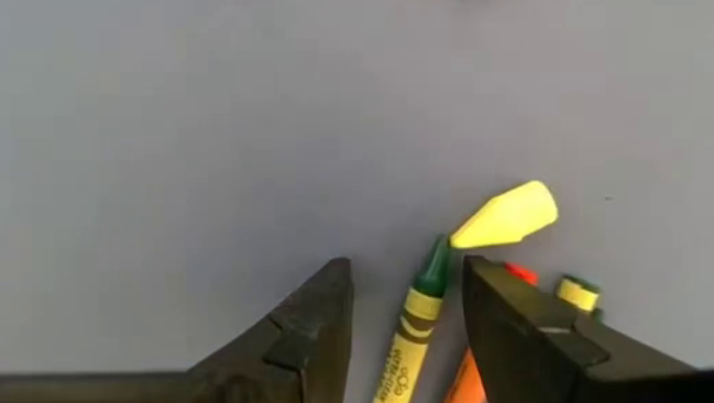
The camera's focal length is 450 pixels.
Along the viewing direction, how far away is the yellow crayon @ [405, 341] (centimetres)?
10.6 cm
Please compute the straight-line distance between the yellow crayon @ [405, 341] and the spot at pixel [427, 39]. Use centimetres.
7.0 cm
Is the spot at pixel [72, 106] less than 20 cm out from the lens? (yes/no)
yes
